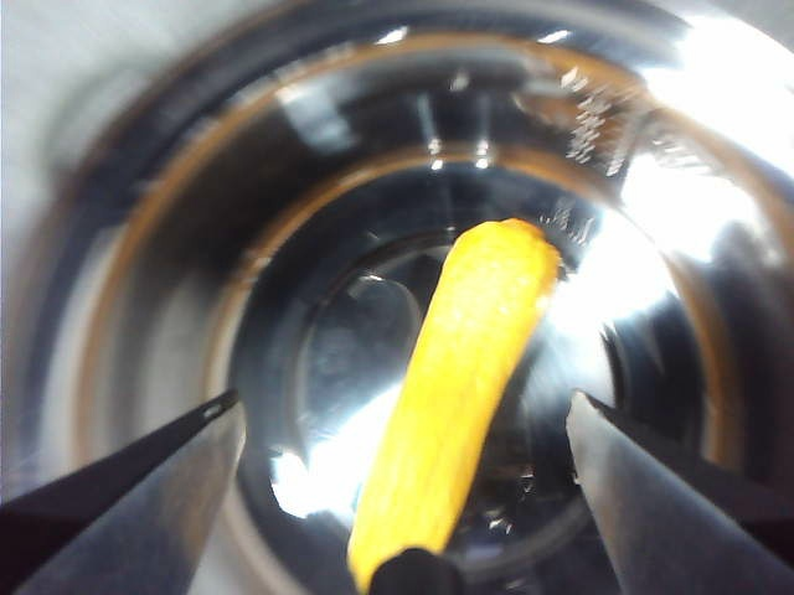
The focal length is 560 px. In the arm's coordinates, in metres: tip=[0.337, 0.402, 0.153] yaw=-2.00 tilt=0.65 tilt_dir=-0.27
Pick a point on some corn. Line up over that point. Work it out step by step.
Corn: at (458, 391)
Going straight down, the gripper lands at: (421, 413)
Offset right in the picture ≈ 0.012 m
Offset up in the picture ≈ 0.008 m
Picture right, in the arm's axes = (cos(yaw), sin(yaw)) = (cos(-2.00), sin(-2.00)) = (-0.416, -0.909)
Picture up, in the arm's axes = (-sin(yaw), cos(yaw)) = (0.909, -0.416)
Move = offset right × picture right + offset up × picture up = 0.012 × (-0.416, -0.909) + 0.008 × (0.909, -0.416) = (0.002, -0.014) m
Goal = tip + move = (0.337, 0.402) + (0.002, -0.014) = (0.339, 0.388) m
Distance to move = √(0.002² + (-0.014)²) = 0.014 m
Already lined up (within 0.02 m)? 0.014 < 0.02, so yes
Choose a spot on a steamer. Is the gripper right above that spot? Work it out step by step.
Steamer: at (150, 311)
Going straight down, the gripper lands at: (421, 413)
Offset right in the picture ≈ -0.087 m
Offset up in the picture ≈ 0.032 m
Picture right, in the arm's axes = (cos(yaw), sin(yaw)) = (cos(-2.00), sin(-2.00)) = (-0.416, -0.909)
Picture up, in the arm's axes = (-sin(yaw), cos(yaw)) = (0.909, -0.416)
Move = offset right × picture right + offset up × picture up = -0.087 × (-0.416, -0.909) + 0.032 × (0.909, -0.416) = (0.065, 0.066) m
Goal = tip + move = (0.337, 0.402) + (0.065, 0.066) = (0.402, 0.468) m
Distance to move = √(0.065² + 0.066²) = 0.093 m
Lined up (within 0.02 m)? 0.093 ≥ 0.02, so no
